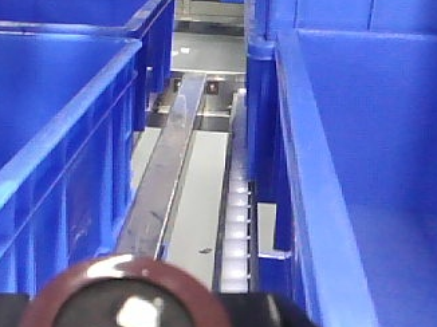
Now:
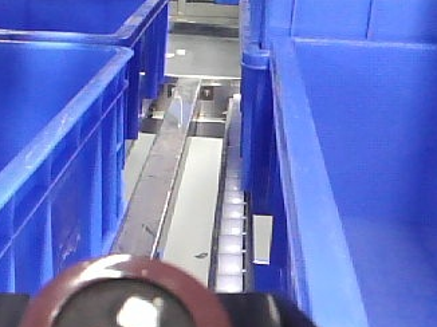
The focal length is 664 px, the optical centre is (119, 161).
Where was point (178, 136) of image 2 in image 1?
[184, 129]
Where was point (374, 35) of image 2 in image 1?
[376, 27]
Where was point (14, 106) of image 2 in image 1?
[25, 97]
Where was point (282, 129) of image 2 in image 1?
[286, 112]
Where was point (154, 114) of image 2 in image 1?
[160, 108]
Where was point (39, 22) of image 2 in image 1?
[48, 15]
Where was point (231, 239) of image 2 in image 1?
[236, 226]
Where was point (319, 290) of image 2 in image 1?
[322, 251]
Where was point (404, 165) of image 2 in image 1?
[405, 153]
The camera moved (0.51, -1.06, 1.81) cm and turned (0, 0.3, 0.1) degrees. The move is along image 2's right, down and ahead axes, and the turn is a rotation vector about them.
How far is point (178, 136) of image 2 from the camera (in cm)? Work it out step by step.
Same point in image 1: (184, 129)
Lens distortion: small
Without the rotation = (184, 129) rotated by (0, -0.3, -0.1) degrees = (180, 129)
Parallax in y = 129 - 136 = -7 px, too small to triangulate
Depth ≈ 81.2 cm
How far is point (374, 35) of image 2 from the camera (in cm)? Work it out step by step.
Same point in image 1: (376, 27)
Lens distortion: small
Without the rotation = (376, 27) rotated by (0, -0.3, -0.1) degrees = (372, 27)
Parallax in y = 27 - 35 = -8 px, too small to triangulate
Depth ≈ 57.4 cm
